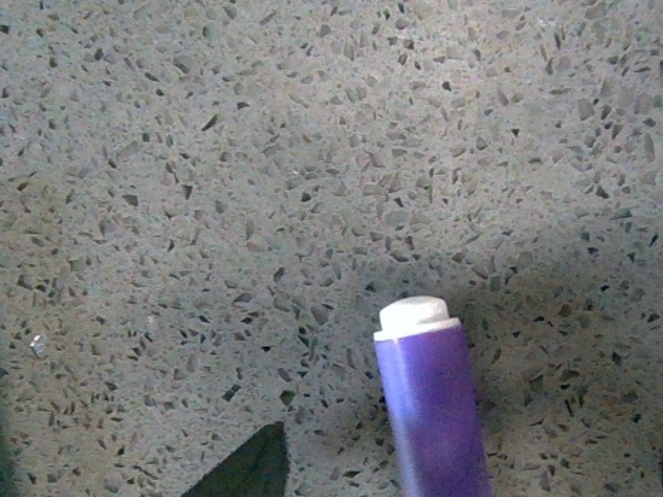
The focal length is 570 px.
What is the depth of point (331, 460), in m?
0.108
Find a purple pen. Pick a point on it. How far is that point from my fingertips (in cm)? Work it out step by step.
Where the fingertips would meet: at (466, 448), depth ≈ 10.2 cm
Purple pen: at (440, 479), depth ≈ 9.6 cm
Forward = object depth - fingertip depth = 9.6 - 10.2 = -0.6 cm
Right of the fingertips ≈ -0.5 cm
Down from the fingertips ≈ 0.4 cm
Straight-line distance = sqrt(forward^2 + right^2 + down^2) = sqrt((-0.6)^2 + (-0.5)^2 + 0.4^2) = 0.9 cm
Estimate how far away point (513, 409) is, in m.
0.105
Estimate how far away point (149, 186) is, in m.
0.111
